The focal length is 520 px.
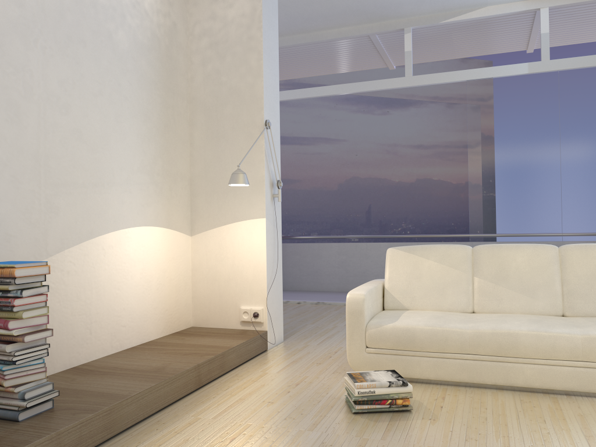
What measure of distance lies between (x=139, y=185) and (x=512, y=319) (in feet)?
9.05

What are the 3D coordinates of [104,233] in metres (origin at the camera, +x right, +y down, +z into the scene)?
(-1.30, 0.06, 3.47)

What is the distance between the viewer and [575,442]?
2.35 metres

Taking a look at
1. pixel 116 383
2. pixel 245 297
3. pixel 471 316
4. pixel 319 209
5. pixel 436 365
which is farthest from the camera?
pixel 319 209

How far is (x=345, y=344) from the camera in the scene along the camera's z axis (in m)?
4.40

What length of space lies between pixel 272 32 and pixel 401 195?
317 inches

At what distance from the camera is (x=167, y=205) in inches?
164

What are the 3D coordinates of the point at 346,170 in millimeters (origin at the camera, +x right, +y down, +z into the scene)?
(1086, -1177, 11537)

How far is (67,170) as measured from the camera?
3.17m

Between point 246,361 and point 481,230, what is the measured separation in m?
3.54

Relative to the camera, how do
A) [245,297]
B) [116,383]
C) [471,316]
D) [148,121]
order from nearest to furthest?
[116,383]
[471,316]
[148,121]
[245,297]

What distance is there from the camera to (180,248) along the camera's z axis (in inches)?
170

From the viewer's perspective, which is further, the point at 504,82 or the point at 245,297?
the point at 504,82

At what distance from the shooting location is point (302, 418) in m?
2.70

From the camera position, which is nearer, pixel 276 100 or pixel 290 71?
pixel 276 100

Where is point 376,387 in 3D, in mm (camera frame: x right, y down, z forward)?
(419, 880, 2763)

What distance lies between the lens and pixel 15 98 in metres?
2.83

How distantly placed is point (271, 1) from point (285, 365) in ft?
9.95

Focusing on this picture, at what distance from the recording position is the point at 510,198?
19.7ft

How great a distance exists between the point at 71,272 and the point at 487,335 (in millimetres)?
2571

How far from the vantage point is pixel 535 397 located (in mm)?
2972

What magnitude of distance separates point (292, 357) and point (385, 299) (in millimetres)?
844

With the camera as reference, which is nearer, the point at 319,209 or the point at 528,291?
the point at 528,291
